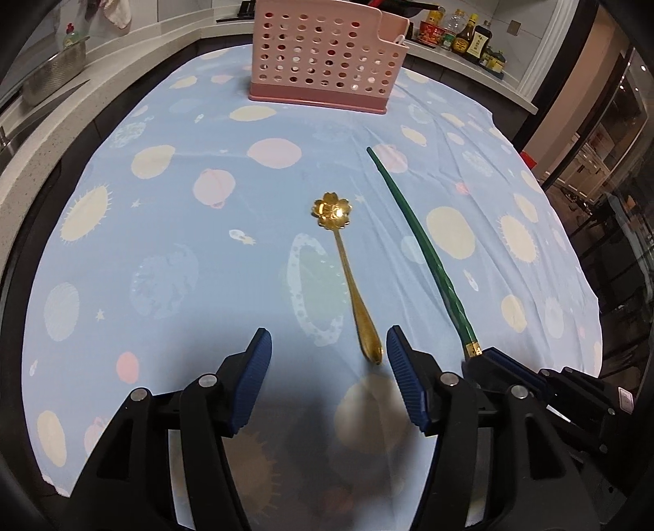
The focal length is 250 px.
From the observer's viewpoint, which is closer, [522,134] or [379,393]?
[379,393]

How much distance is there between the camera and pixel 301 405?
0.116 metres

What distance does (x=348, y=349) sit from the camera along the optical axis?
13.6 centimetres

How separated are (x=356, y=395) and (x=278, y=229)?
116 millimetres

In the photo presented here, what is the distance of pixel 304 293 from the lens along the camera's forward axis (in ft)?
0.486

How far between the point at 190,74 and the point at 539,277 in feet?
1.903

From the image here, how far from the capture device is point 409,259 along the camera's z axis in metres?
0.174

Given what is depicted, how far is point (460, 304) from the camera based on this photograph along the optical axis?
162 mm

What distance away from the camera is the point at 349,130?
0.244 m

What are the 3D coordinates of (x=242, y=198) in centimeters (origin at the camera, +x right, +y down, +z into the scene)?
(-6.3, -4.9, 17.4)

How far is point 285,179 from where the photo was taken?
191 millimetres

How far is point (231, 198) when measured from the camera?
17.3cm

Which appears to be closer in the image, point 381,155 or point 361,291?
point 361,291

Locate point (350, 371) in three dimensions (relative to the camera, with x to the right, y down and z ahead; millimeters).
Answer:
(12, 59, 130)

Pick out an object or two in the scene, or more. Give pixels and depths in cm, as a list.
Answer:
- gold flower-bowl spoon (347,264): 16.3 cm

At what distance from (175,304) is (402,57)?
339 mm

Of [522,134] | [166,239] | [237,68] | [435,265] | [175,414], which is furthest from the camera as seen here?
[522,134]

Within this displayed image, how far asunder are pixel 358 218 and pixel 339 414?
0.133 meters
